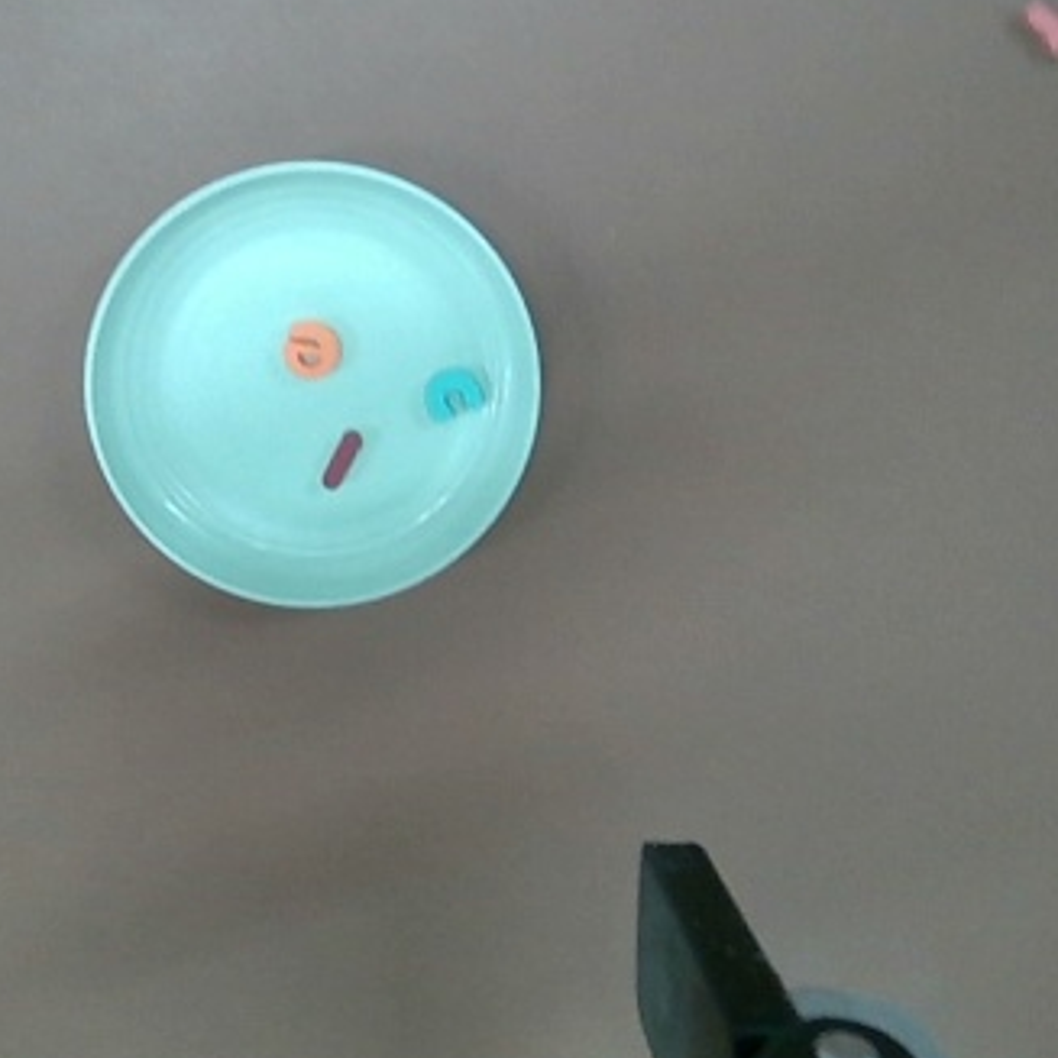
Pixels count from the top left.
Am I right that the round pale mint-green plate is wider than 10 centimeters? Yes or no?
yes

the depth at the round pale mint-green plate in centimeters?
57.2

